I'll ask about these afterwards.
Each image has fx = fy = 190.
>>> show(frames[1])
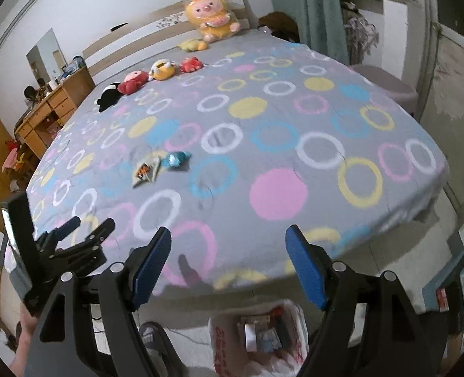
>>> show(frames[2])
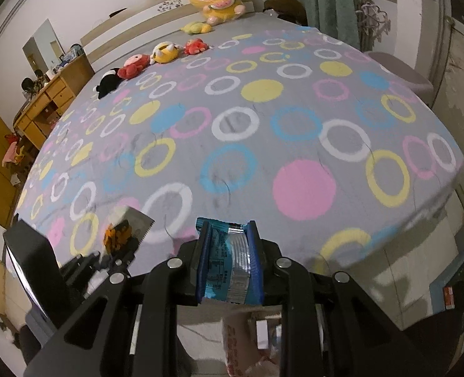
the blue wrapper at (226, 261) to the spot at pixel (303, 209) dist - 19.1 cm
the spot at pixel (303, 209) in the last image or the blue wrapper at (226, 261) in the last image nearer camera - the blue wrapper at (226, 261) in the last image
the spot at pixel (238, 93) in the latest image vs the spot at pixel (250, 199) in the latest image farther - the spot at pixel (238, 93) in the latest image
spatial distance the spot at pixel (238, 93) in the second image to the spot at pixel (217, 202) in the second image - 30.9 cm
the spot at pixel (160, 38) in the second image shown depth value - 133.2 cm
